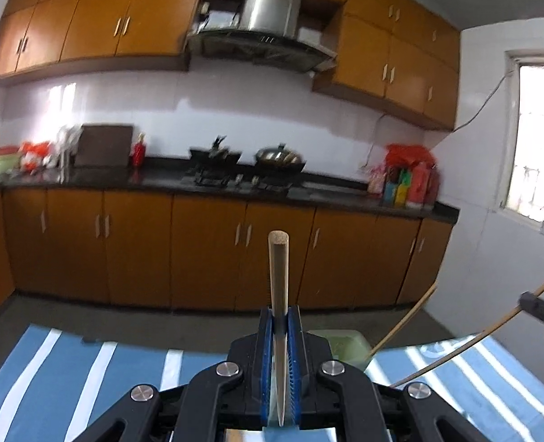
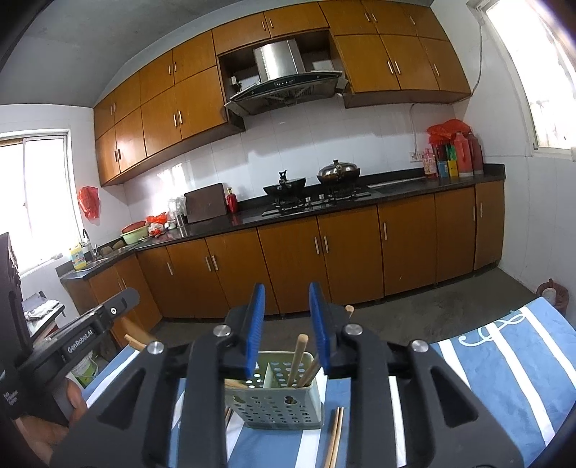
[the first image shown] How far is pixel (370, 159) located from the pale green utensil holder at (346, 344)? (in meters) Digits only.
2.00
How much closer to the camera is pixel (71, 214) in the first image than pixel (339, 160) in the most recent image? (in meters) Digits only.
0.54
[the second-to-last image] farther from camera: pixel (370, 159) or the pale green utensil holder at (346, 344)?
pixel (370, 159)
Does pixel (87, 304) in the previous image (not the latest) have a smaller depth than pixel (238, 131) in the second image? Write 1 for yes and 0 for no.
1
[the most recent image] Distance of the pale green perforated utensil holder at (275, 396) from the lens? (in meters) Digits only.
0.22
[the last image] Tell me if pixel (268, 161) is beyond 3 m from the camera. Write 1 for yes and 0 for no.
0
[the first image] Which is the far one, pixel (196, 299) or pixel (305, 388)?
pixel (196, 299)
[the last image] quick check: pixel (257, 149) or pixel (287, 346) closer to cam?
pixel (287, 346)
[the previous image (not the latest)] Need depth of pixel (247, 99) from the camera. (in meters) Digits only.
1.79
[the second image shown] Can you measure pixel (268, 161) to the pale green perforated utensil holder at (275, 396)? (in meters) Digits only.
1.80
